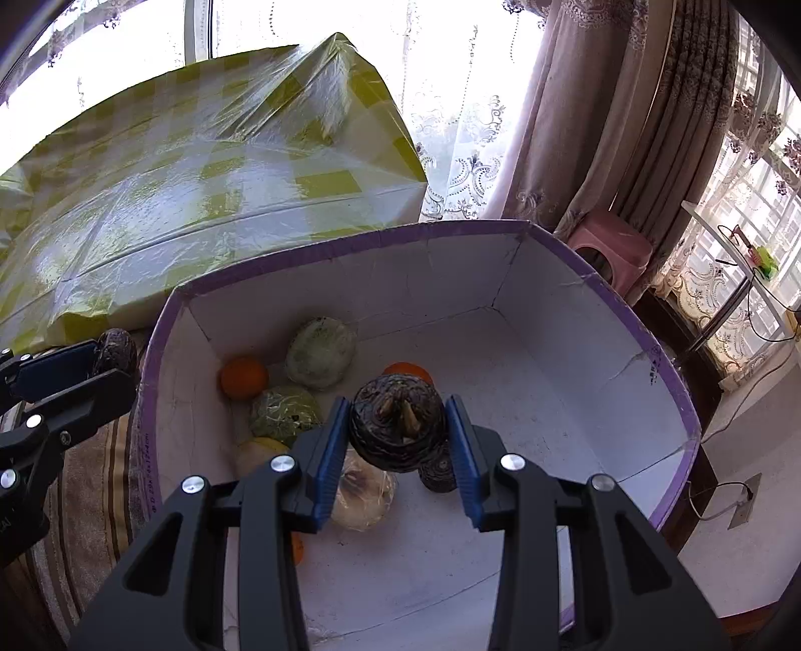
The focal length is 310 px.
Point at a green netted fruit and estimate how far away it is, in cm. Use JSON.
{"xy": [286, 411], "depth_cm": 20.6}
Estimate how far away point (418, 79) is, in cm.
65.7
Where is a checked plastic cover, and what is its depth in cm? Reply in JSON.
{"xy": [201, 176], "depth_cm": 28.0}
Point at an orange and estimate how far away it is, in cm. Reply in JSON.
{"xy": [243, 377], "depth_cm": 22.5}
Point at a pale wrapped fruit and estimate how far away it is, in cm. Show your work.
Position in the image: (321, 353)
Opposite edges: (291, 340), (350, 364)
Apparent size = √((350 - 291)² + (364 - 340)²) = 64 px
Real size ≈ 5.3 cm
Depth = focal length · real size / apparent size = 310 · 5.3 / 64 = 25.7 cm
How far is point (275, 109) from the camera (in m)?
0.329
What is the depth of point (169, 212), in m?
0.231
